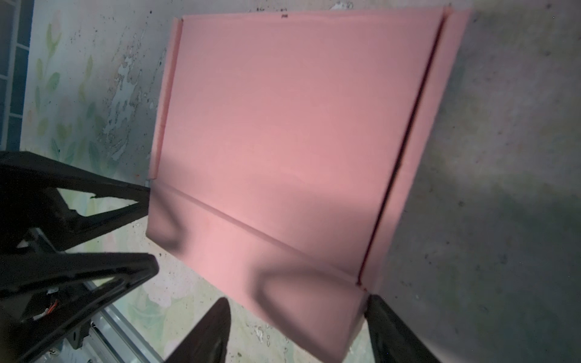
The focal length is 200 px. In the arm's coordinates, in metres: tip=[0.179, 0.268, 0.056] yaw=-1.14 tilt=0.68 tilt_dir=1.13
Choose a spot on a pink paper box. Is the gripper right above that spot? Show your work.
Pink paper box: pixel (299, 100)
Where the gripper would land: (296, 304)
Gap right in the image ≈ 0.004 m
Gap up in the image ≈ 0.088 m
Image right, in the arm's axes = (cos(yaw), sin(yaw)) = (cos(-1.14), sin(-1.14)) = (0.418, -0.909)
Image up, in the arm's axes = (-sin(yaw), cos(yaw)) = (0.909, 0.418)
Move = gap right * image right + gap up * image up = 0.004 * (0.418, -0.909) + 0.088 * (0.909, 0.418) = (0.082, 0.033) m
Target = tip + move = (0.179, 0.268) + (0.082, 0.033) = (0.261, 0.301) m
Distance to move = sqrt(0.082^2 + 0.033^2) = 0.088 m
Lined up (within 0.02 m)? 0.088 >= 0.02, so no
